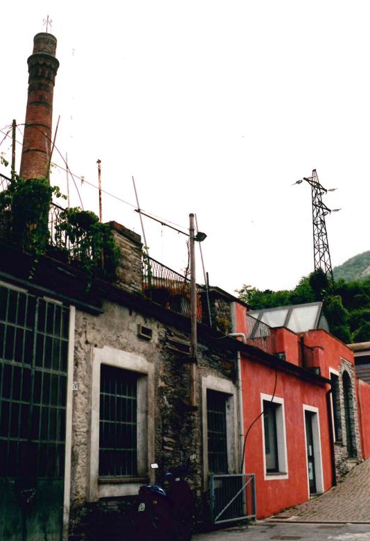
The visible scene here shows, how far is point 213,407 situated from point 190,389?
184cm

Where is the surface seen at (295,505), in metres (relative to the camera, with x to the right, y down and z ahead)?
(2.95, 6.27, 16.06)

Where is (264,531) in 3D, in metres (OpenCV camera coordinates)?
(1.53, 5.05, 11.62)

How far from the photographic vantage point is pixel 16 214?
859 cm

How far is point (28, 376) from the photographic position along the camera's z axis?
8287 mm

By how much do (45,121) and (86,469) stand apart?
13838mm

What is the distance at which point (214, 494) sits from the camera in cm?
1194

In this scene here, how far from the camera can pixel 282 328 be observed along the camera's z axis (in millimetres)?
18131

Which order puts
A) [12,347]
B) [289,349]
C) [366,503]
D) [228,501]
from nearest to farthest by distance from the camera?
1. [12,347]
2. [228,501]
3. [366,503]
4. [289,349]

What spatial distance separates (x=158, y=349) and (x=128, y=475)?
91.4 inches

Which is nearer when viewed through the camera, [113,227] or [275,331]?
[113,227]

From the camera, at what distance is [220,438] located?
521 inches

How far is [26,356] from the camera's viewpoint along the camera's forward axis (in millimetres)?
8318

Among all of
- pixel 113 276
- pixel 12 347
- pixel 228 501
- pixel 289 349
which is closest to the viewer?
pixel 12 347

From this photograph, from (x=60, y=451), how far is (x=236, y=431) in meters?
5.90

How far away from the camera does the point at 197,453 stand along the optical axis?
11867 millimetres

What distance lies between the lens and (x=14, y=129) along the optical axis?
1310cm

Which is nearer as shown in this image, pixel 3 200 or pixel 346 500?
pixel 3 200

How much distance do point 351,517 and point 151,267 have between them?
7387 mm

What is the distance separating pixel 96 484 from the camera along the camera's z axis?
899 cm

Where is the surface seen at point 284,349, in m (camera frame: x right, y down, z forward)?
(2.96, 2.34, 17.90)

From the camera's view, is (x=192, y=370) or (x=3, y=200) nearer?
(x=3, y=200)

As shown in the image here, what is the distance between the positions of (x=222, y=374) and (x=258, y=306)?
42329 millimetres
